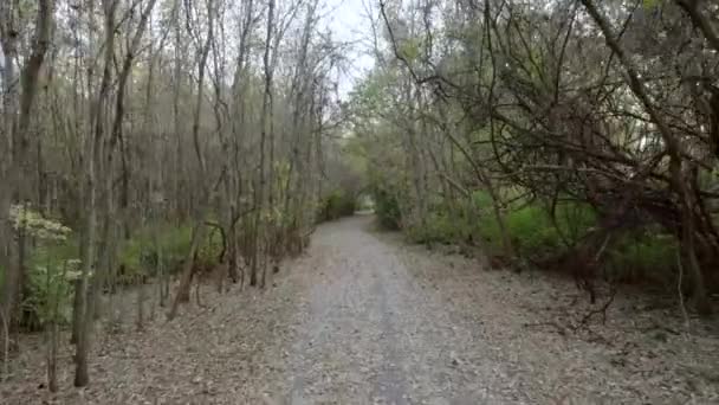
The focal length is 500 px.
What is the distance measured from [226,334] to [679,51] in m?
6.41

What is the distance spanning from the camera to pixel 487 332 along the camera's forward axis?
6.23 metres

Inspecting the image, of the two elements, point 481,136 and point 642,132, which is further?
point 481,136

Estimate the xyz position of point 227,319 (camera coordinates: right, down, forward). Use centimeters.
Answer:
(-207, 183, 784)

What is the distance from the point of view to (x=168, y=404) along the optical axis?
4430mm

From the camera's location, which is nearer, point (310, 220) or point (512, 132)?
point (512, 132)

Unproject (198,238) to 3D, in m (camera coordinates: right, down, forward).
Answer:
(-2.62, 0.58, 8.11)

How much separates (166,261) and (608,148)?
316 inches

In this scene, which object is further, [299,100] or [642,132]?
[299,100]

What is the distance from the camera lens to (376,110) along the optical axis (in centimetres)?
1845

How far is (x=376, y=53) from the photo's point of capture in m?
14.8

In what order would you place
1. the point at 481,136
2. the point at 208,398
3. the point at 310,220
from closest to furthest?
1. the point at 208,398
2. the point at 481,136
3. the point at 310,220

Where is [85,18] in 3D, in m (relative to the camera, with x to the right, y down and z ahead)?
(-3.95, -2.66, 7.23)

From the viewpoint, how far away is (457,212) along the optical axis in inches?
614

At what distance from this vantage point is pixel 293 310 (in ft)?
26.6

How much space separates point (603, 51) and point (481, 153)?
19.7 feet

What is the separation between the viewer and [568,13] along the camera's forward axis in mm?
6609

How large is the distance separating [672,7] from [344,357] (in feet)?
17.4

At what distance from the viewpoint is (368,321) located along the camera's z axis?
7.02m

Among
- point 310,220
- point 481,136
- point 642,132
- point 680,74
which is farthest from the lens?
point 310,220

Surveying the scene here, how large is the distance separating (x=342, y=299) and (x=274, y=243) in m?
4.68

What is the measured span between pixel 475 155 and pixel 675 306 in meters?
4.97

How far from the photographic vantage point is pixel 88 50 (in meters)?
7.62
